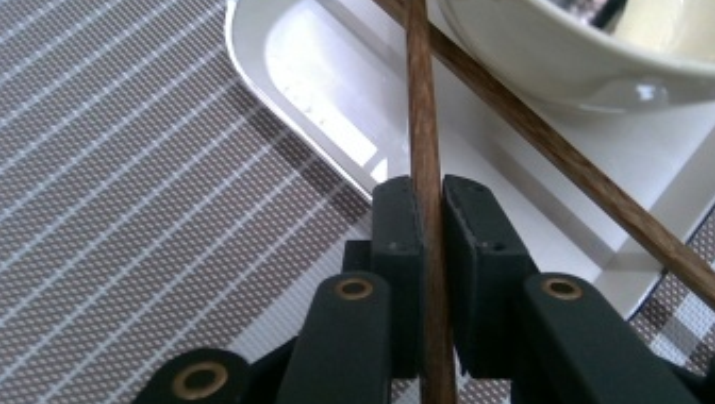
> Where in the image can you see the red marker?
This photo doesn't show any red marker.
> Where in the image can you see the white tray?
(320, 71)
